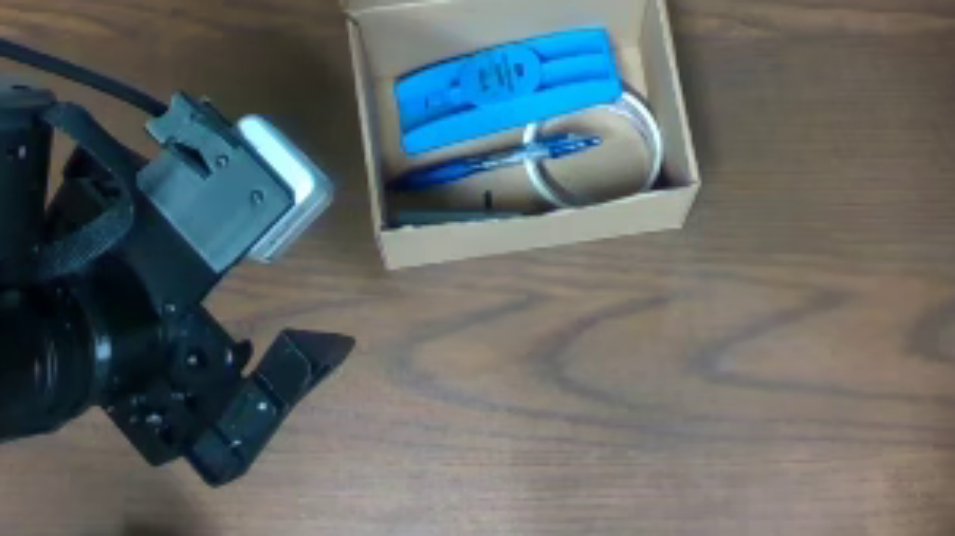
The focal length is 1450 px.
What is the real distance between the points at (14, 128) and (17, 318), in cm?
7.3
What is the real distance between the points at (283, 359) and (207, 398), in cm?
3.2
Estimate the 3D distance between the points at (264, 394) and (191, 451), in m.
0.043
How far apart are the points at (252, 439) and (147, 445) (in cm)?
4.0
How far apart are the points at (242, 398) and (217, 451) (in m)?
0.027
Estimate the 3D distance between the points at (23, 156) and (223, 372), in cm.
11.9
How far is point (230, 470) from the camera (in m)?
0.562
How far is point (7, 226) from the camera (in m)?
0.461
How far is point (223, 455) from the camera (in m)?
0.563
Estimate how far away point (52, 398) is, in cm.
49.8
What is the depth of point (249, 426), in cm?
55.5
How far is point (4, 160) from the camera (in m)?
0.454
